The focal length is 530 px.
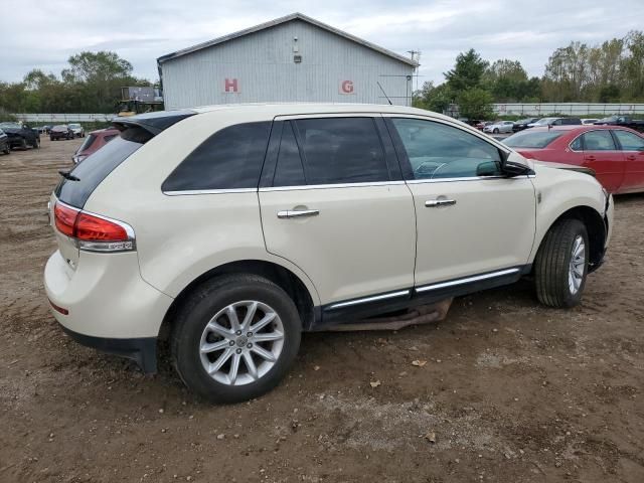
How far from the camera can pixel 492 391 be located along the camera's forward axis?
3.24m

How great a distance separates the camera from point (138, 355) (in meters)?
2.84

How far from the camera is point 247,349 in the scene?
3098mm

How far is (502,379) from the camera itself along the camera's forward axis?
3.38 m

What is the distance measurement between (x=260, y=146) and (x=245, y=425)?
5.27ft

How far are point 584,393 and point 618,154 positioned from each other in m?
7.36

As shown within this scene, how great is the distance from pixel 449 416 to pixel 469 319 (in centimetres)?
148

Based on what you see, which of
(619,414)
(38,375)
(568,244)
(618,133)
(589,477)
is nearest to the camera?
(589,477)

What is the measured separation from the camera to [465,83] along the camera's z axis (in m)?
62.4

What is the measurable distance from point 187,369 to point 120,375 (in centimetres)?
89

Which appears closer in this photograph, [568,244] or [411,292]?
[411,292]

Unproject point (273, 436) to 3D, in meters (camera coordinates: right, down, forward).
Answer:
(-0.26, 1.05, 2.86)

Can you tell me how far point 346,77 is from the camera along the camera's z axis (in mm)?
28312

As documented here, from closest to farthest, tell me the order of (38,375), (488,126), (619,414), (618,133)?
(619,414), (38,375), (618,133), (488,126)

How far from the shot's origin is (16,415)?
10.2 feet

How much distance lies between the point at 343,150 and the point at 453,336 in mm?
1699

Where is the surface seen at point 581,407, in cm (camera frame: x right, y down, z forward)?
(151, 96, 307)

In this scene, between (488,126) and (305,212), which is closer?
(305,212)

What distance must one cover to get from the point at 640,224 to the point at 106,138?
30.5ft

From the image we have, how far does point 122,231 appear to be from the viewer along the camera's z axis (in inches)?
106

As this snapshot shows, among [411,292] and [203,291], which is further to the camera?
[411,292]

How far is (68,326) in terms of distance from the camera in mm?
2887

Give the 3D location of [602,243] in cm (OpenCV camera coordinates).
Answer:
(251, 1, 474)
